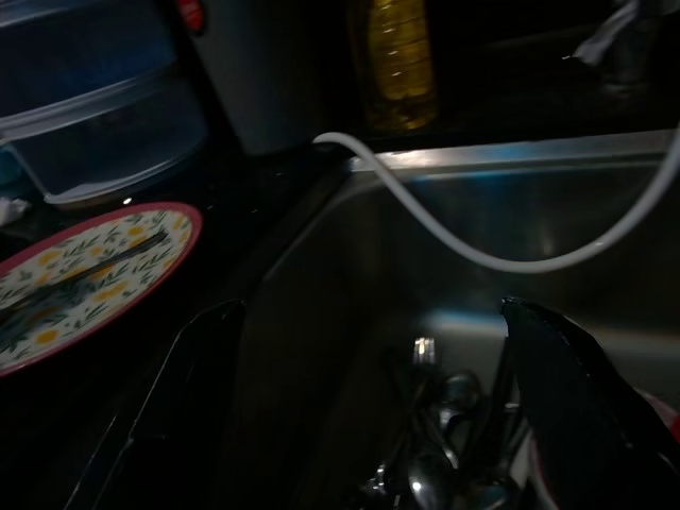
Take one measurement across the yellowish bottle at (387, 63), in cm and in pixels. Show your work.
Physical size ≈ 7.5 cm
Endpoints: (356, 68), (430, 58)
Apparent size = sqrt((430 - 356)^2 + (68 - 58)^2) = 75 px
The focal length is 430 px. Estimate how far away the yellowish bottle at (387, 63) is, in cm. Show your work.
Distance from the camera = focal length * physical size / apparent size = 430 * 7.5 / 75 = 43.0 cm
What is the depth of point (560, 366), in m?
0.082
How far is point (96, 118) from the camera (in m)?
0.466
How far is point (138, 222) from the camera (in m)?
0.375
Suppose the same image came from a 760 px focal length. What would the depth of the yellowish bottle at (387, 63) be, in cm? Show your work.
Distance from the camera = focal length * physical size / apparent size = 760 * 7.5 / 75 = 76.0 cm
